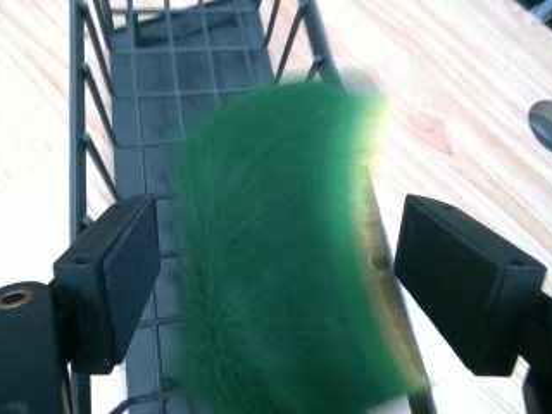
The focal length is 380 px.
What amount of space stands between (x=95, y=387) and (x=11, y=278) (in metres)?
0.070

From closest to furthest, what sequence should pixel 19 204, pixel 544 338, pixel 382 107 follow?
pixel 544 338 → pixel 19 204 → pixel 382 107

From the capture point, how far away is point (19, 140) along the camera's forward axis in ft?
0.672

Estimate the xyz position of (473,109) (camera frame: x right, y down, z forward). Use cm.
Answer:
(14.4, -7.2, 28.6)

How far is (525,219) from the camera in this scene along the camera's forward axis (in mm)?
261

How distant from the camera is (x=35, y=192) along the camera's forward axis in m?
0.197

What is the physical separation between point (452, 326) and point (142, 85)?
21.8cm

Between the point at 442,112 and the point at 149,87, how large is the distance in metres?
0.205

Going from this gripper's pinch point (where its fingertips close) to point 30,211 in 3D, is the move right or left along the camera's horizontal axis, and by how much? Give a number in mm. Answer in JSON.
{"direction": "left", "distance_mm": 134}

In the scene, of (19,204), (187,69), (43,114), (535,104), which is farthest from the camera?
(535,104)

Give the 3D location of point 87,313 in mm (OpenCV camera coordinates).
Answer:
(-33, 19, 63)

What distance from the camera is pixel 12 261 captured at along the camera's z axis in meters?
0.183

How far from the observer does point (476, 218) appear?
0.254 metres

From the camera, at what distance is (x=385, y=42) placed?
11.44 inches

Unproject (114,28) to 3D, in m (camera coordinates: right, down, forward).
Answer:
(-0.107, -0.118, 0.239)

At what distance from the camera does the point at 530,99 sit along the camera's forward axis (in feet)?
0.991

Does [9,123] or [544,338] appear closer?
[544,338]

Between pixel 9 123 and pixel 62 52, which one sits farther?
pixel 62 52

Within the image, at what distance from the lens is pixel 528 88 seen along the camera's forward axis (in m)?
0.305

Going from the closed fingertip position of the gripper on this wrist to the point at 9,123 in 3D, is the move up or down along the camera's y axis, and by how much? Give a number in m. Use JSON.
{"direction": "up", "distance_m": 0.056}

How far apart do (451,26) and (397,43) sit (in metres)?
0.057

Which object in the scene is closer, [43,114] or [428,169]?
[43,114]

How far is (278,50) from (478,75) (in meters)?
0.158

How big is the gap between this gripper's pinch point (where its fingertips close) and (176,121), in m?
0.143

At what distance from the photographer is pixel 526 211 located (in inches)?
10.39

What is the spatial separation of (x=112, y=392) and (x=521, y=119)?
12.82 inches

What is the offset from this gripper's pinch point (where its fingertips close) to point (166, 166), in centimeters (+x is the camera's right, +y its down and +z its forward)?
(-6.5, -3.0, 10.5)
